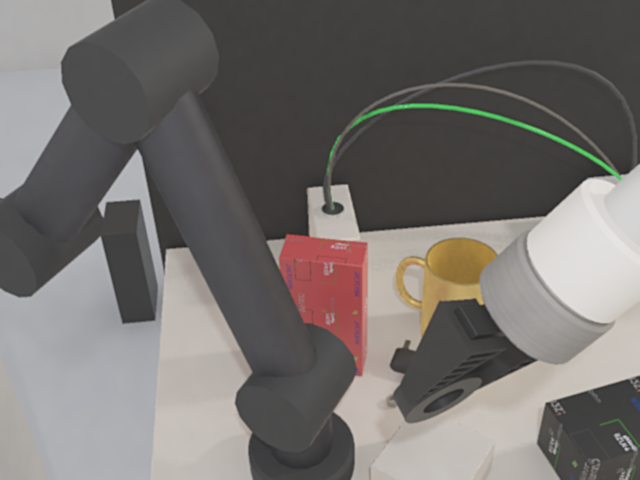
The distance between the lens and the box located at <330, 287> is 84.6 cm.
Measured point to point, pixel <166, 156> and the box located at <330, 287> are 28.0 cm apart.
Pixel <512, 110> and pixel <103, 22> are 272.6 cm apart.
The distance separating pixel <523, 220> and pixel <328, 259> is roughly 40.7 cm.
